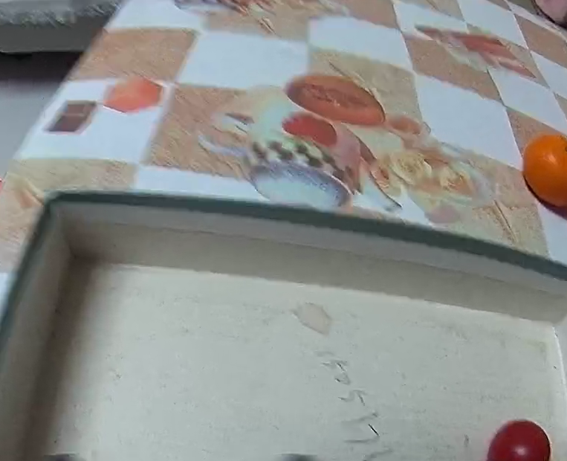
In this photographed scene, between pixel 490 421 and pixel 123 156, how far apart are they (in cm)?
18.3

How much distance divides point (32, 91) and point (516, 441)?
126.8cm

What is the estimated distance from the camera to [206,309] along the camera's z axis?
0.152m

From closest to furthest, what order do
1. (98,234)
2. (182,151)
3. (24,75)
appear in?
(98,234) → (182,151) → (24,75)

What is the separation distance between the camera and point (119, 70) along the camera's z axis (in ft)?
0.778

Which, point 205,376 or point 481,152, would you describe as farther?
point 481,152

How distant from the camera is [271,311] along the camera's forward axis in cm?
15.6

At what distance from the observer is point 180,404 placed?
5.12 inches

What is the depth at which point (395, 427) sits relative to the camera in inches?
5.40

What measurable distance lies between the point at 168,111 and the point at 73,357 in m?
0.131

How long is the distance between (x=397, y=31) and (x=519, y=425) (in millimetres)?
278

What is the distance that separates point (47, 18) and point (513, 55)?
2.826 feet

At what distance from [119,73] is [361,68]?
0.460ft

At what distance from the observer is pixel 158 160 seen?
0.195 m

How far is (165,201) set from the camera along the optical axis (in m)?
0.139

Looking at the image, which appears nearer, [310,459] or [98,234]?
[310,459]

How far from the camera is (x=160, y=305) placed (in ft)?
0.493

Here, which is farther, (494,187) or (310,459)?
(494,187)

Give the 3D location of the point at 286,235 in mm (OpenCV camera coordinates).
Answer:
(1, 2, 149)

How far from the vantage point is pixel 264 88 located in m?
0.239

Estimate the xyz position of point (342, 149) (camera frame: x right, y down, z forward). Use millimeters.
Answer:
(29, -39, 218)

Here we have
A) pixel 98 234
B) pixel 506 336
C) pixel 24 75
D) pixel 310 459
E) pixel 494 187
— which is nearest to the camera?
pixel 310 459

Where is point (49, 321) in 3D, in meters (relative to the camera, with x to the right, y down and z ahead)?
(-0.076, 0.028, 0.134)
